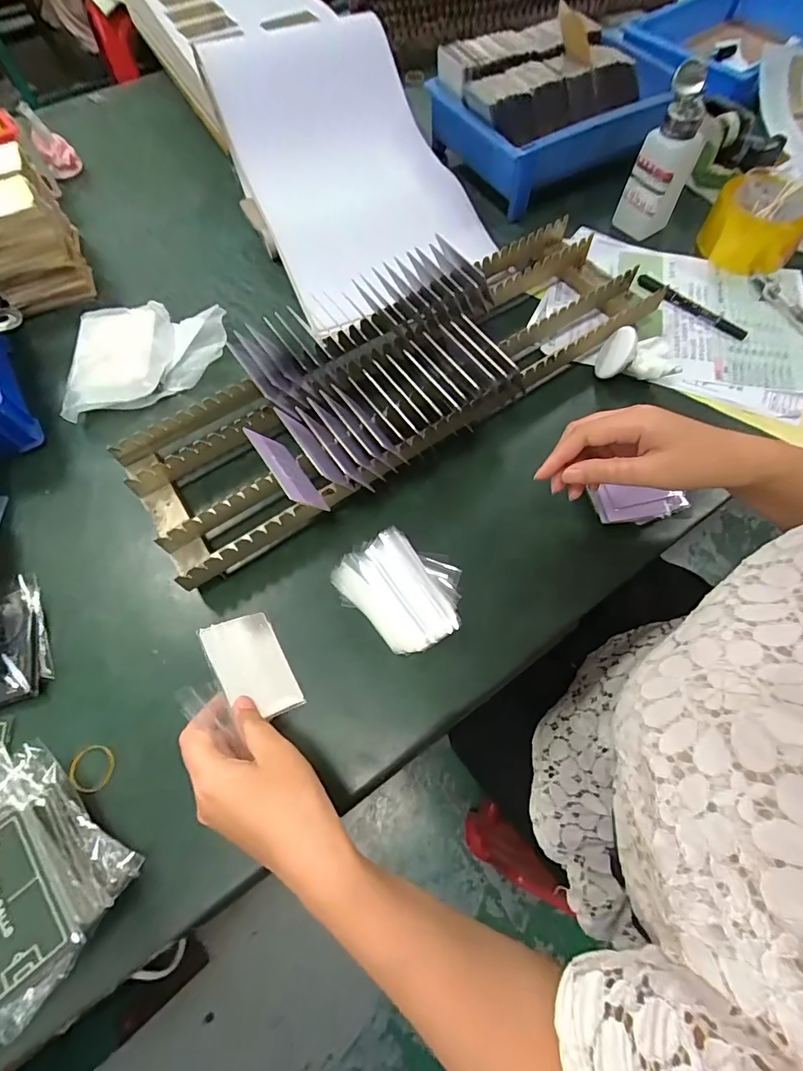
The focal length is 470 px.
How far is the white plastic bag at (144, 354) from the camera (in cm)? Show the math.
Endpoints: (68, 374), (226, 338)
True size ≈ 17.5 cm
Apparent size = sqrt((226 - 68)^2 + (374 - 338)^2) = 162 px
Depth = focal length * true size / apparent size = 470 * 17.5 / 162 = 50.8 cm
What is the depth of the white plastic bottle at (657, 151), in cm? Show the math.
Endpoints: (707, 66), (629, 239)
True size ≈ 22.1 cm
Apparent size = sqrt((707 - 629)^2 + (239 - 66)^2) = 190 px
Depth = focal length * true size / apparent size = 470 * 22.1 / 190 = 54.7 cm
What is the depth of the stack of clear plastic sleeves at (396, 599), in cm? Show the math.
Endpoints: (369, 542), (452, 634)
True size ≈ 10.8 cm
Apparent size = sqrt((452 - 369)^2 + (634 - 542)^2) = 124 px
Depth = focal length * true size / apparent size = 470 * 10.8 / 124 = 40.9 cm
